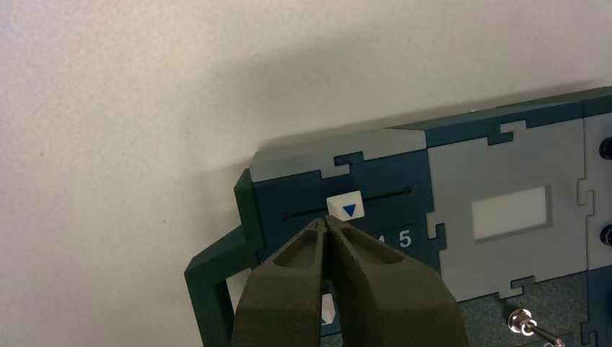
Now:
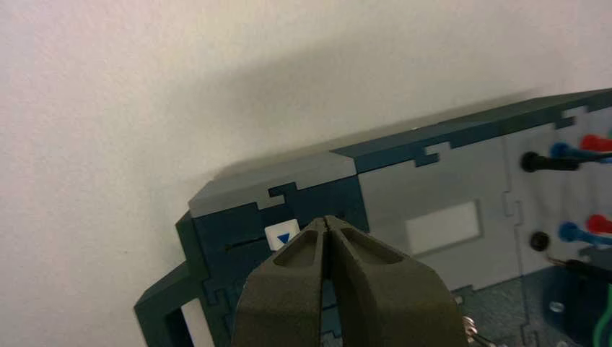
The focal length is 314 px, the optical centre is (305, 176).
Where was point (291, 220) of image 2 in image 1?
[355, 192]
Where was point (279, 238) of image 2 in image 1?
[344, 208]
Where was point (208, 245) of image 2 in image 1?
[267, 212]
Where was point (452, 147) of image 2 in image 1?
[528, 126]
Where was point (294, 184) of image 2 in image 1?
[361, 154]
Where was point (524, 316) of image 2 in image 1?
[585, 313]
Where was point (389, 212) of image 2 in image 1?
[456, 192]
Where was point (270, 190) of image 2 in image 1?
[335, 158]
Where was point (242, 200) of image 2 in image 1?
[305, 167]
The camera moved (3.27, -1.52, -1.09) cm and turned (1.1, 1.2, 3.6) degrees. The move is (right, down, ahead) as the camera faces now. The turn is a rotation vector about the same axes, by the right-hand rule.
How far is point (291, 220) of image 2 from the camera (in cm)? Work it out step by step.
In image 1: (355, 192)
Lens distortion: small
Corrected for the turn = (355, 192) rotated by (-1.1, -1.2, -3.6) degrees = (349, 195)
Parallax in x = 349 - 291 = 58 px
Pixels from centre = 349 - 305 = 44 px
Depth = (focal length * move right - pixels from centre * move ahead) / parallax = (314 * 3.27 - 44 * (-1.09)) / 58 = (1026.78 - (-47.96)) / 58 = 1074.74 / 58 = 18.5 cm
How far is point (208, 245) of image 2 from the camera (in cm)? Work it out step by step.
In image 1: (267, 212)
Lens distortion: small
Corrected for the turn = (267, 212) rotated by (-1.1, -1.2, -3.6) degrees = (263, 221)
Parallax in x = 263 - 208 = 55 px
Pixels from centre = 263 - 305 = -42 px
Depth = (focal length * move right - pixels from centre * move ahead) / parallax = (314 * 3.27 - (-42) * (-1.09)) / 55 = (1026.78 - 45.78) / 55 = 981 / 55 = 17.8 cm
